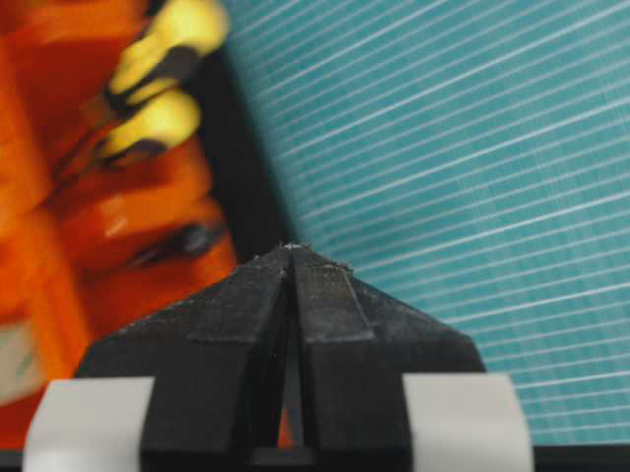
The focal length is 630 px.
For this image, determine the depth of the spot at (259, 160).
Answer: roughly 50.4 centimeters
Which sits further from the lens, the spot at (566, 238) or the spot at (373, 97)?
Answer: the spot at (373, 97)
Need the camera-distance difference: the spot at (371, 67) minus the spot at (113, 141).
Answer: roughly 10.0 centimeters
